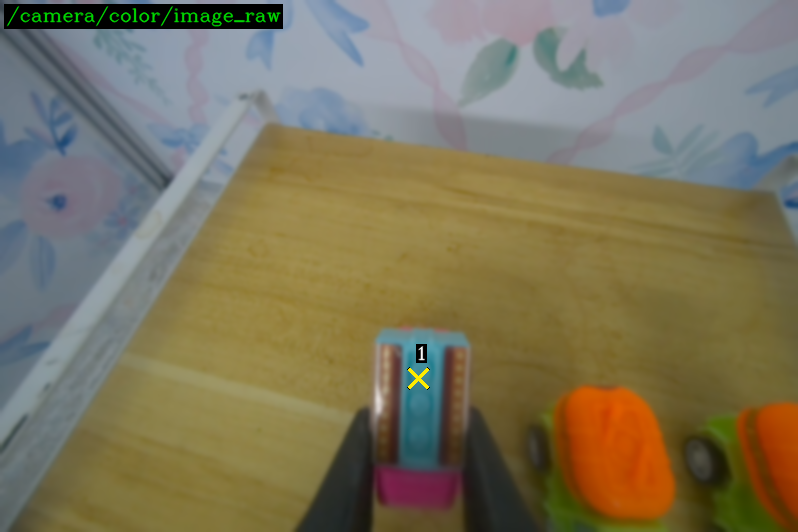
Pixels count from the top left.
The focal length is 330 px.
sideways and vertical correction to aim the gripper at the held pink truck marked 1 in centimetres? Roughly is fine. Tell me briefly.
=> Shift it 0cm to the right and 2cm up.
